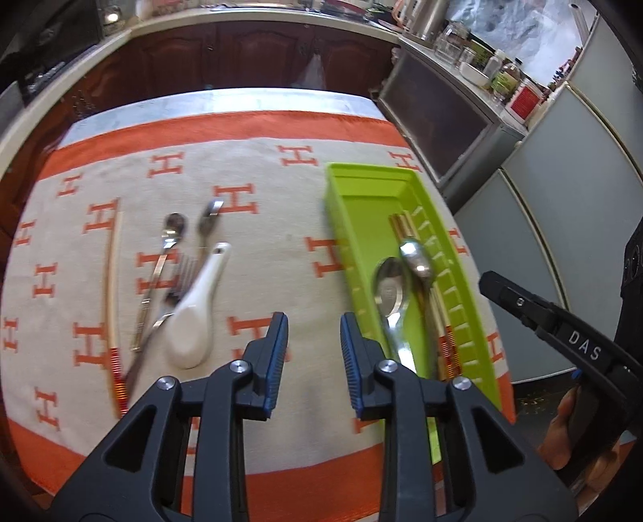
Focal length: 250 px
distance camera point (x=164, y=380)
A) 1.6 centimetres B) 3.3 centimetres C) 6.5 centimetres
C)

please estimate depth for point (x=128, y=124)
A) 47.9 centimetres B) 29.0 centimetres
B)

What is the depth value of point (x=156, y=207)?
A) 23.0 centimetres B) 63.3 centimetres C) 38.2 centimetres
A)

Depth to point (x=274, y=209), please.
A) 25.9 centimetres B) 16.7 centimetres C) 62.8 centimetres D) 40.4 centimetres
A)

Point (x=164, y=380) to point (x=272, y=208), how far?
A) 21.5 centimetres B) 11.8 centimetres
A)

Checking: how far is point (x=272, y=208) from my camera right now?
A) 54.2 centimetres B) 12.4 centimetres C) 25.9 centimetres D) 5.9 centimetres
C)

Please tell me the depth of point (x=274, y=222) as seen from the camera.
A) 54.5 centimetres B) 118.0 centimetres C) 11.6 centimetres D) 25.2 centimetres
D)

